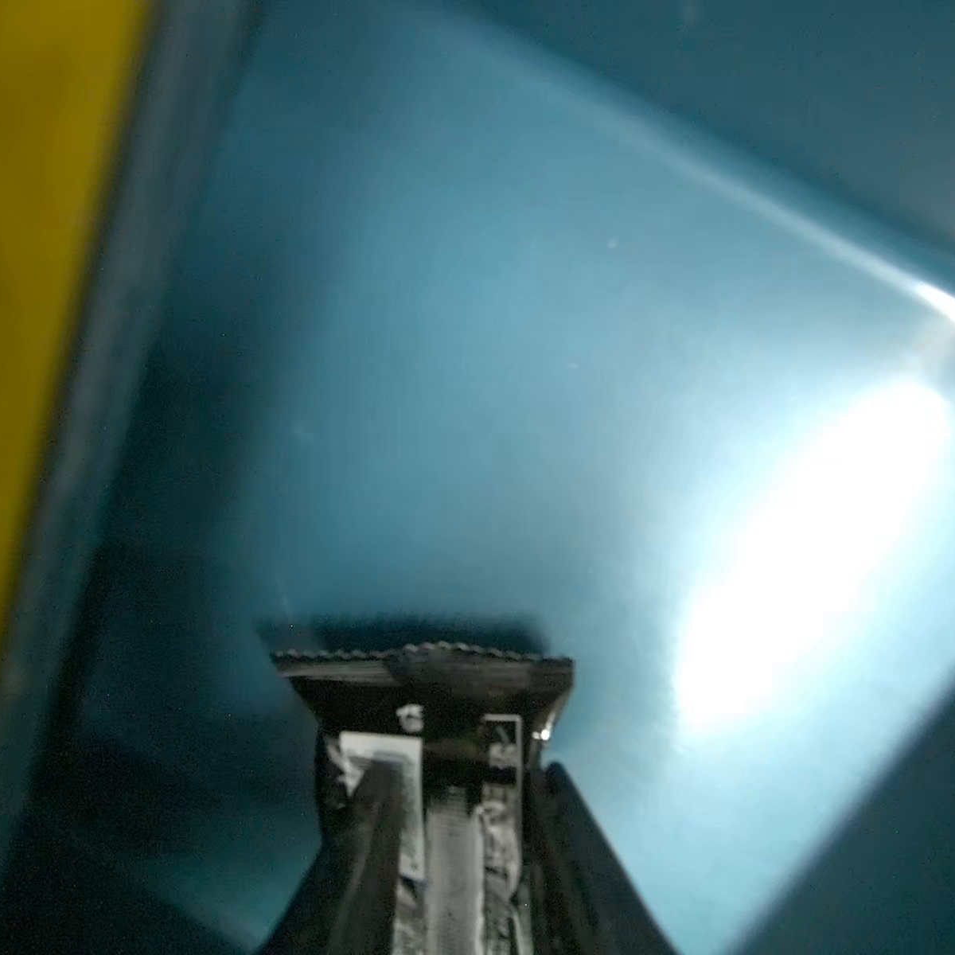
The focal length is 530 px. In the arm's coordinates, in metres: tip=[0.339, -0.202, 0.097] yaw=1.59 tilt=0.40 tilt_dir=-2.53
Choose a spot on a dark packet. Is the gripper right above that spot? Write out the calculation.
Dark packet: pixel (447, 711)
Spot straight below the gripper: (461, 785)
Gap right in the picture ≈ -0.002 m
Gap up in the picture ≈ 0.013 m
Picture right, in the arm's axes = (cos(yaw), sin(yaw)) = (cos(1.59), sin(1.59)) = (-0.019, 1.000)
Picture up, in the arm's axes = (-sin(yaw), cos(yaw)) = (-1.000, -0.019)
Move = gap right · picture right + gap up · picture up = -0.002 · (-0.019, 1.000) + 0.013 · (-1.000, -0.019) = (-0.013, -0.002) m
New position = tip + move = (0.339, -0.202) + (-0.013, -0.002) = (0.326, -0.204) m
Distance to move = √((-0.013)² + (-0.002)²) = 0.013 m
Lined up (within 0.02 m)? 0.013 < 0.02, so yes
